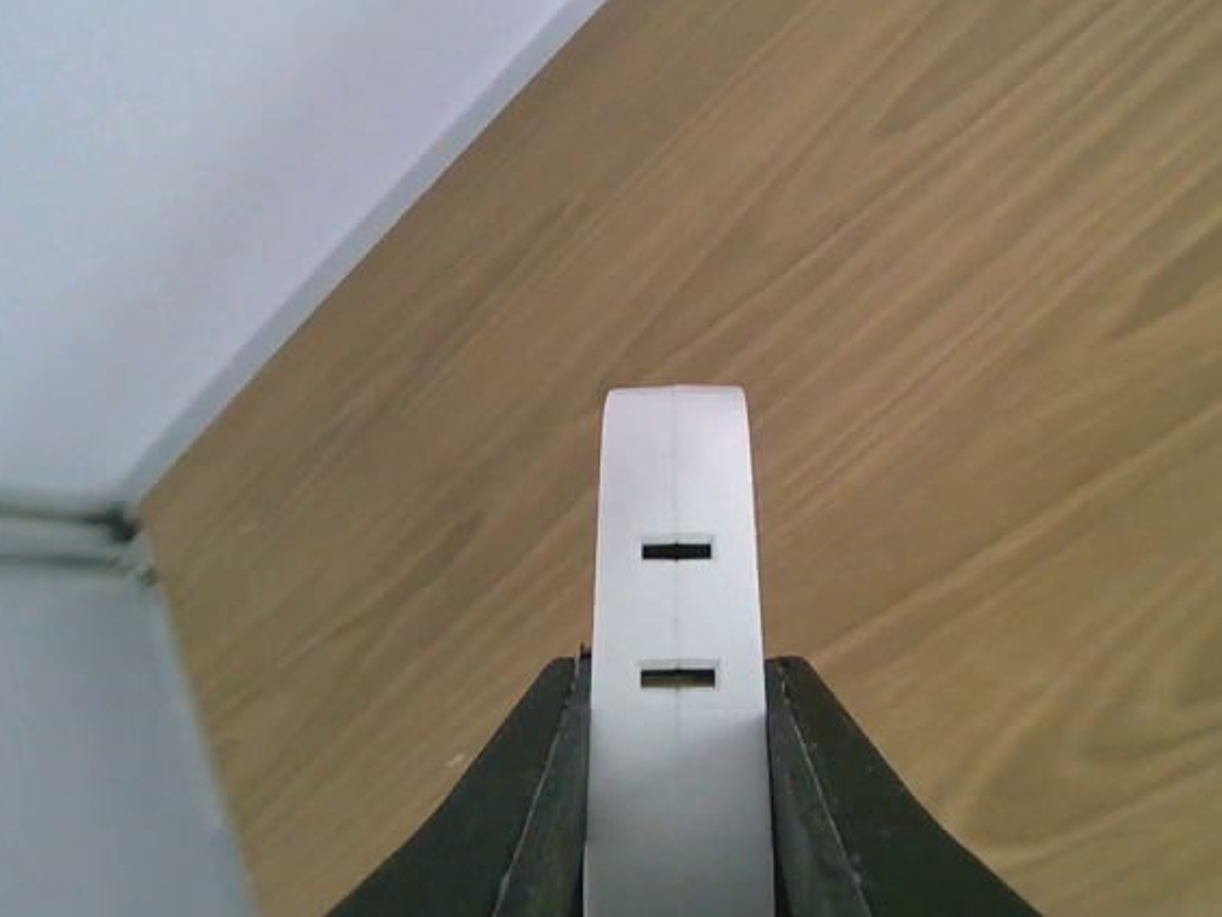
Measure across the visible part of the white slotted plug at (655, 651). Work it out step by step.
Physical span ≈ 1.6 cm
Endpoints: (592, 651), (761, 651)
Span in the image = 761 - 592 = 169 px
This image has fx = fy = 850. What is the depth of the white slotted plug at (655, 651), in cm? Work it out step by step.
Depth = focal length × physical span / span in the image = 850 × 1.6 / 169 = 8.0 cm
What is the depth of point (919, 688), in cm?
21.7
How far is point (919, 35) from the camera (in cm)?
25.7
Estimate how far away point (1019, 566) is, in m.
0.213
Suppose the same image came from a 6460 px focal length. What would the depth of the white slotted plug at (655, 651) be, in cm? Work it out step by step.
Depth = focal length × physical span / span in the image = 6460 × 1.6 / 169 = 61.2 cm
